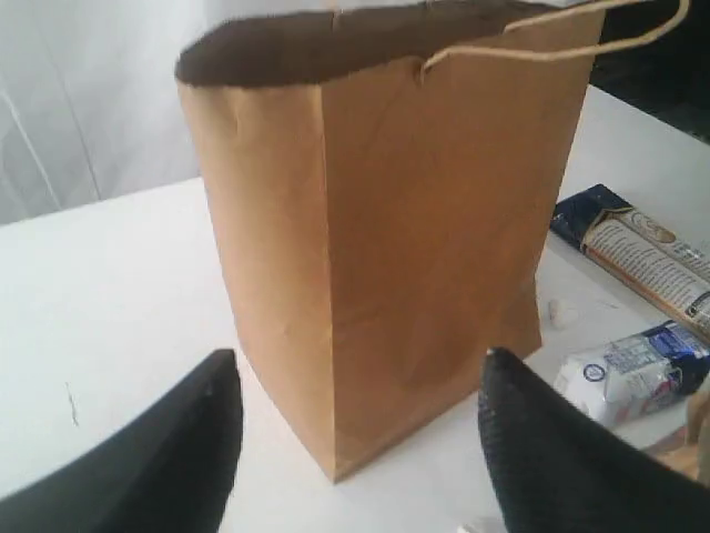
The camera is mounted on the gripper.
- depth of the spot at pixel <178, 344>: 45.5 cm.
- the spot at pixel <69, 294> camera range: 49.2 cm.
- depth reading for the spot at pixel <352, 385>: 31.0 cm.
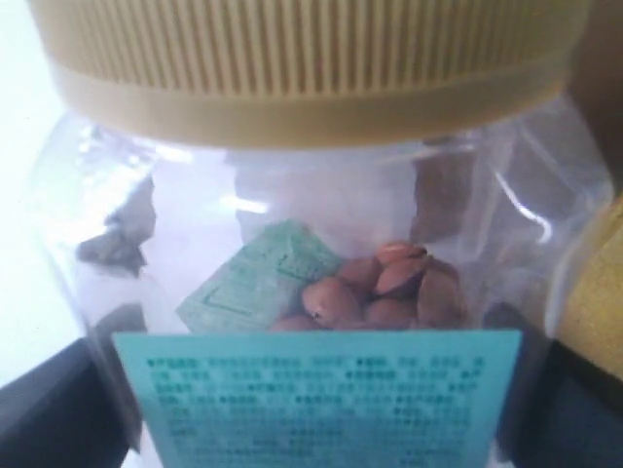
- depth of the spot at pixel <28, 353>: 20.3 cm.
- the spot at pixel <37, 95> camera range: 31.2 cm.
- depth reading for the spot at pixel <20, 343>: 20.6 cm.
